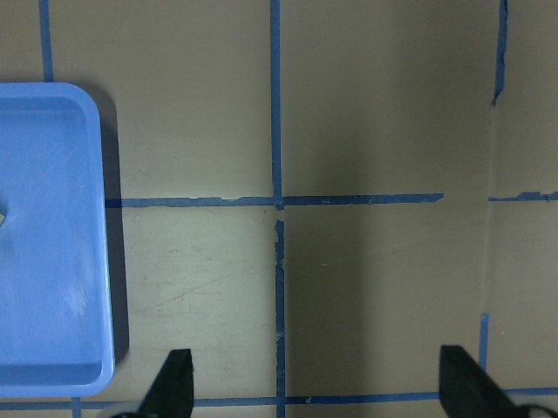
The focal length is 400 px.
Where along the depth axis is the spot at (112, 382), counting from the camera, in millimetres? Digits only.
470
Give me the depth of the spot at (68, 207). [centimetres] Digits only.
44.1
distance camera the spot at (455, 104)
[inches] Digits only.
17.3
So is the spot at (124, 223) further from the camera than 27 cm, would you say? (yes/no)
yes
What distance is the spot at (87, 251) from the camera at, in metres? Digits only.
0.448
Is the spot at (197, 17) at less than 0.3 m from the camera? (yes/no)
no
